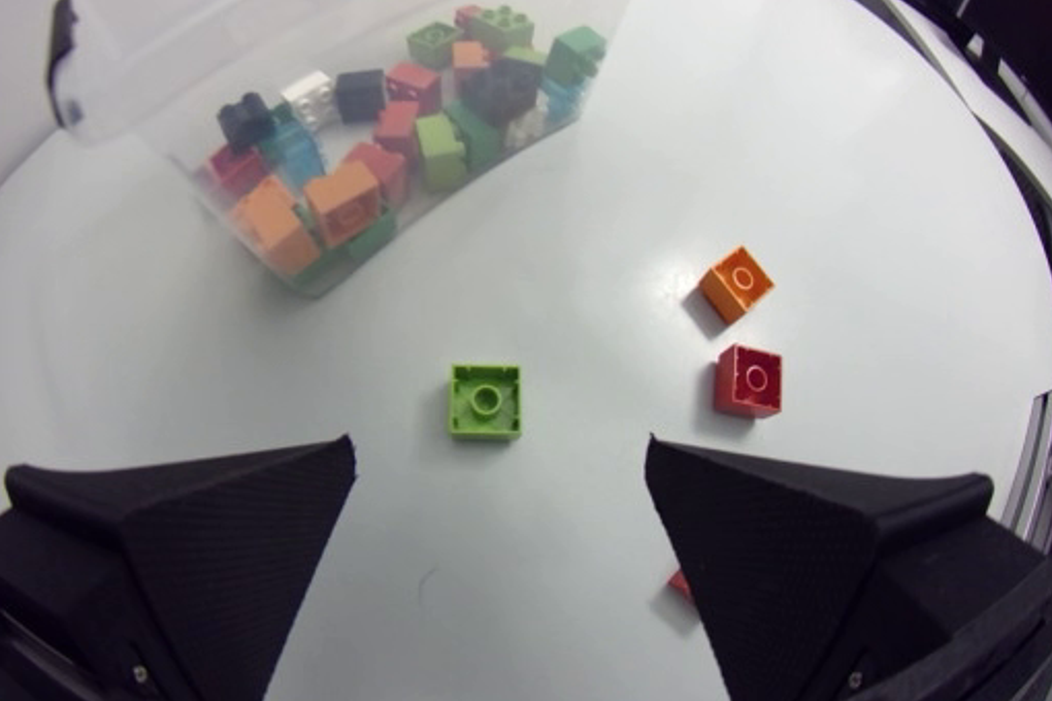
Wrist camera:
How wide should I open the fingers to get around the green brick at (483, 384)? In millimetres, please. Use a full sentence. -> The width across the green brick at (483, 384) works out to 32 mm.
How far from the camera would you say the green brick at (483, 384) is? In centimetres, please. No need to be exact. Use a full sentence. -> The green brick at (483, 384) appears at a camera distance of 22 cm.
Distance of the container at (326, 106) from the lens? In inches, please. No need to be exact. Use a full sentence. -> Looking through the camera, the container at (326, 106) is about 6 in away.
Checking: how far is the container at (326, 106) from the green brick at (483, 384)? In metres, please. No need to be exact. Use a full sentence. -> From the container at (326, 106) to the green brick at (483, 384) it is 0.14 m.
